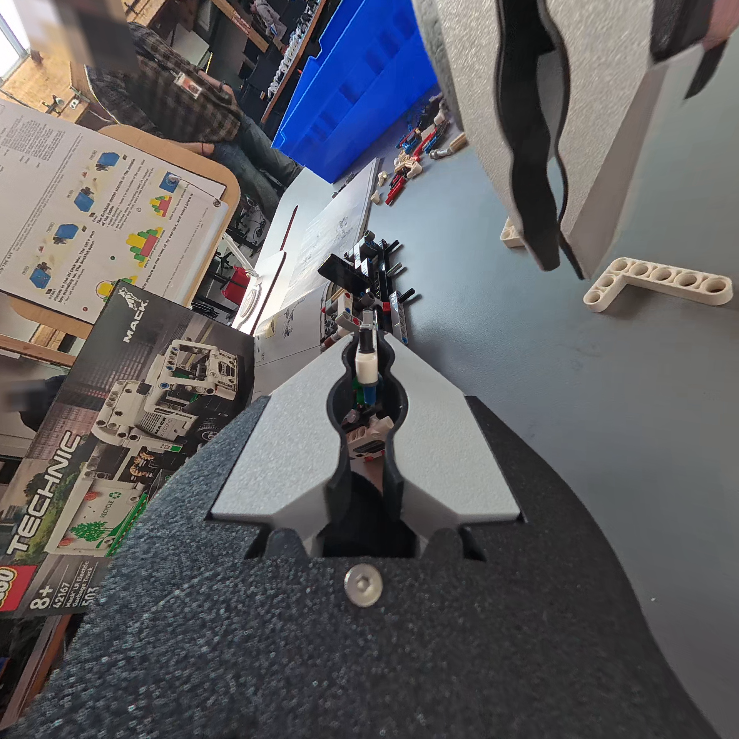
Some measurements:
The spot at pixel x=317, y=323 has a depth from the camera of 31.3 centimeters.
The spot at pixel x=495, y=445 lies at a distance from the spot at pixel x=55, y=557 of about 45.9 centimeters.
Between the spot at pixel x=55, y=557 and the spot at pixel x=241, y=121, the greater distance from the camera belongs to the spot at pixel x=241, y=121.
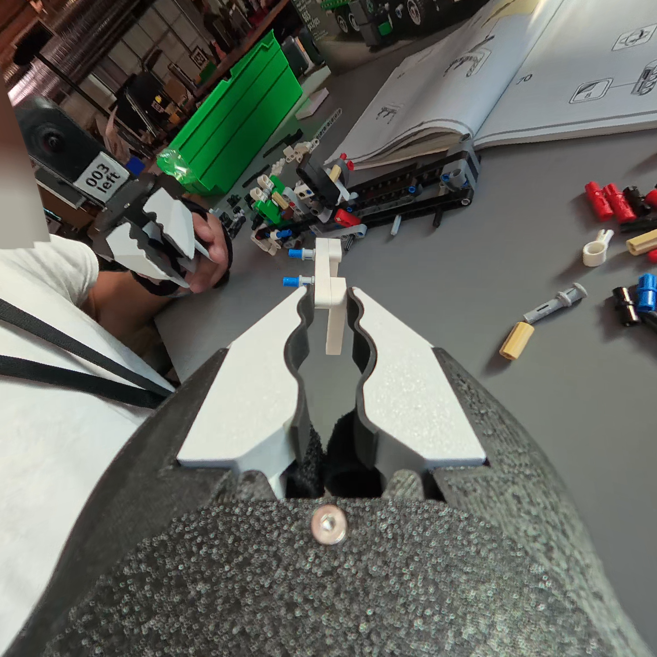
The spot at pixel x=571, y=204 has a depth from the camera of 14.7 centimeters.
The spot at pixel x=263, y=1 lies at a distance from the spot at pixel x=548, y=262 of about 581.9 centimeters.
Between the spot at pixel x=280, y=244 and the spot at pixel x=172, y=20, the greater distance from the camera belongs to the spot at pixel x=172, y=20.
